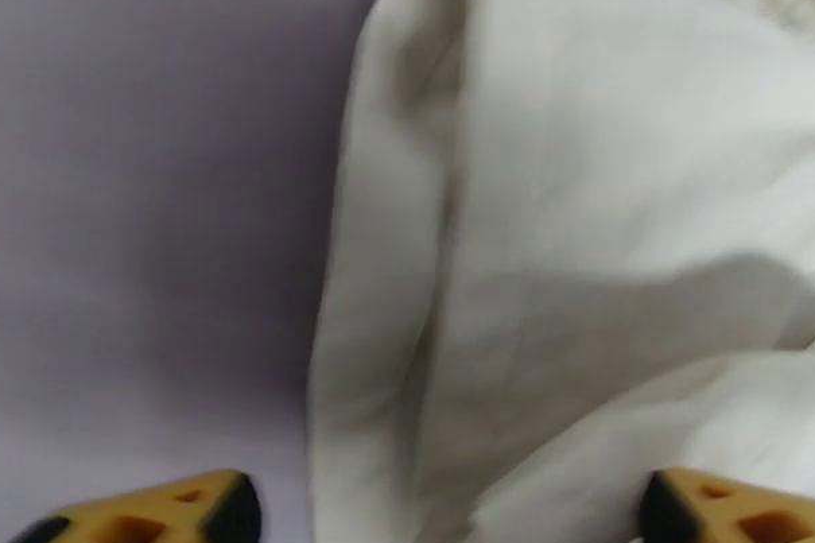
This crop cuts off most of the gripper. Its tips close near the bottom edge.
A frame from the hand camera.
Q1. Where's the cloth located at (x=643, y=235) relative to the claw, left or right?
A1. right

Q2. How far forward until the jaws are level with the cloth located at (x=643, y=235)? Roughly is fine.
A2. 75mm

Q3. How far up or down in the gripper frame must the TCP shift to be aligned with the cloth located at (x=643, y=235)? Roughly is fine.
A3. up: 17mm

